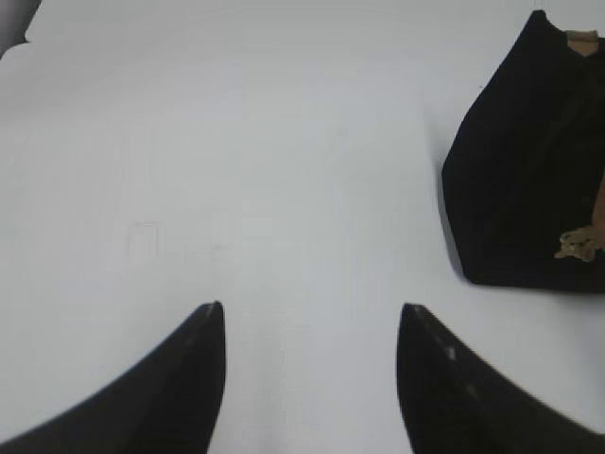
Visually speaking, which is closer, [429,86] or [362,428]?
[362,428]

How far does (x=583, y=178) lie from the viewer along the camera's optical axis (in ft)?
1.069

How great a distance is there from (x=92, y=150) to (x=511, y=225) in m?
0.459

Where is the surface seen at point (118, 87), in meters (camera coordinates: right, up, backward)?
(-0.254, 0.173, -0.638)

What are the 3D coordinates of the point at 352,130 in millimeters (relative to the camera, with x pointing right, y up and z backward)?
(59, 104, -580)

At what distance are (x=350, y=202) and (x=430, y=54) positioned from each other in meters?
0.335

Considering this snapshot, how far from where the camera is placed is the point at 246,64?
0.681 m

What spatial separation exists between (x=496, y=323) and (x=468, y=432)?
14.19 inches

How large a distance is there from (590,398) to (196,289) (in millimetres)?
334

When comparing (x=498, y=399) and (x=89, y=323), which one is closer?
(x=498, y=399)

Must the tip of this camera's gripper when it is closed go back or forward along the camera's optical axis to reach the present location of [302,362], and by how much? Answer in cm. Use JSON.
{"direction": "forward", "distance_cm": 25.8}

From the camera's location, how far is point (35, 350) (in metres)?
0.384

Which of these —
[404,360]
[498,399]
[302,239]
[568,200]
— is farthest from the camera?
[302,239]

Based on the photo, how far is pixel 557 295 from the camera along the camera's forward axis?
1.383 ft

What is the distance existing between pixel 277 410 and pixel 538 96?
0.294 meters

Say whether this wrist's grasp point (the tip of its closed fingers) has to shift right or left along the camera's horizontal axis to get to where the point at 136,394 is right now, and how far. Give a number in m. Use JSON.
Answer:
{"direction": "left", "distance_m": 0.029}

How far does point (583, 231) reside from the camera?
0.359 m

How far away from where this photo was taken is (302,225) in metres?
0.477

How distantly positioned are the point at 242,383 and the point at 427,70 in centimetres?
51.1

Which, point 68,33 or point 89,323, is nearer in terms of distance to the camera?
point 89,323

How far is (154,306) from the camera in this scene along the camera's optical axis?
0.413m

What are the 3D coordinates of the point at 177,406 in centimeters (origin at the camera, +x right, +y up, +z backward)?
(-2.2, -3.3, -7.9)

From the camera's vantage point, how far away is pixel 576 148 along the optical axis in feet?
1.020

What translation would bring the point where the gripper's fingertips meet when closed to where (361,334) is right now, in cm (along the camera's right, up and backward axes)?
(4.6, -7.0, -27.5)

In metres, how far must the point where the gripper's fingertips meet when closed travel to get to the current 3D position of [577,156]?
0.275

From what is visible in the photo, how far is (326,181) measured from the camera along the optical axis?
521 mm

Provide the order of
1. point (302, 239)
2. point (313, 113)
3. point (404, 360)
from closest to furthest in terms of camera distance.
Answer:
point (404, 360)
point (302, 239)
point (313, 113)
